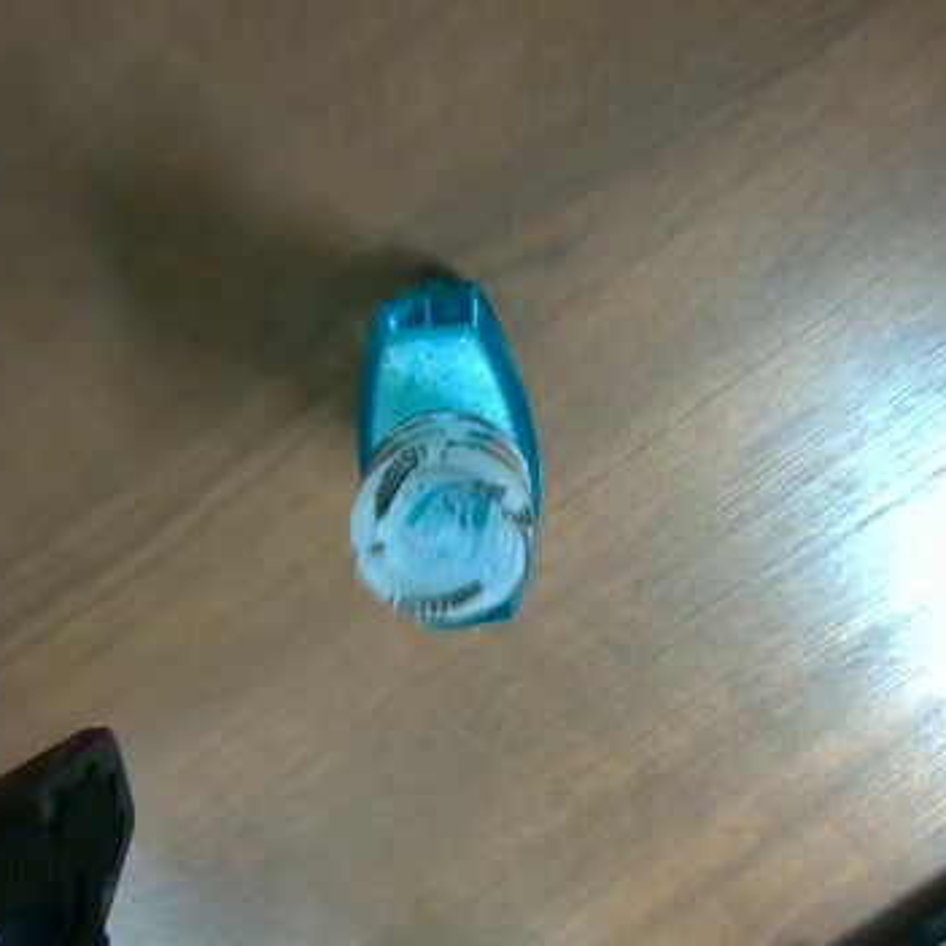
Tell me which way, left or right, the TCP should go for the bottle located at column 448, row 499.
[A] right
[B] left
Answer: B
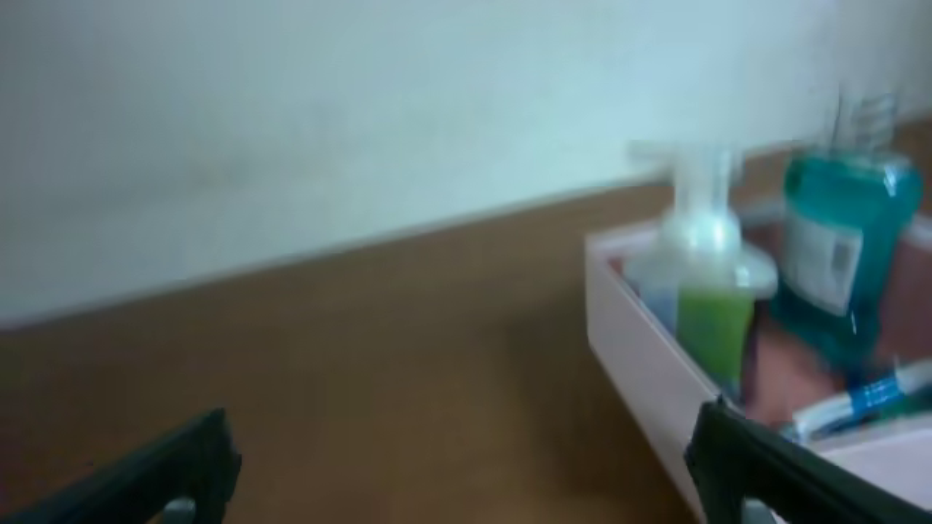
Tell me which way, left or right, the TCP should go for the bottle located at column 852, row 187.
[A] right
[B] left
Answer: A
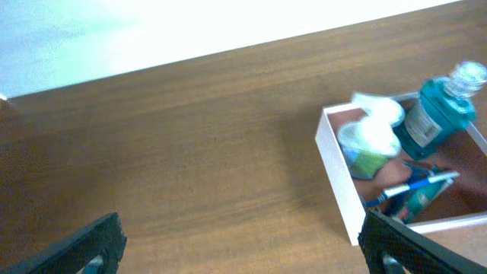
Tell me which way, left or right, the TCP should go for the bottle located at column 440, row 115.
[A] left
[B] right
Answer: B
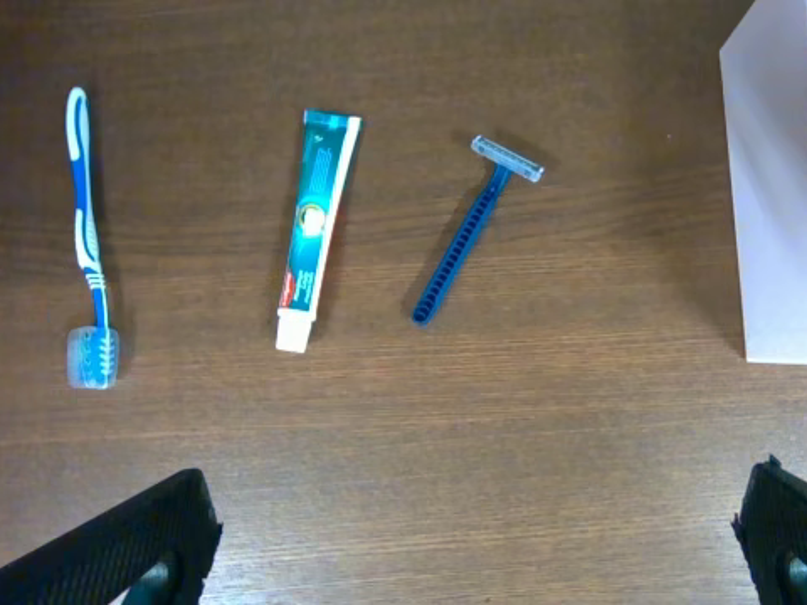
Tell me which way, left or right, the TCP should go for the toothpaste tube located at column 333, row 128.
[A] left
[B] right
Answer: A
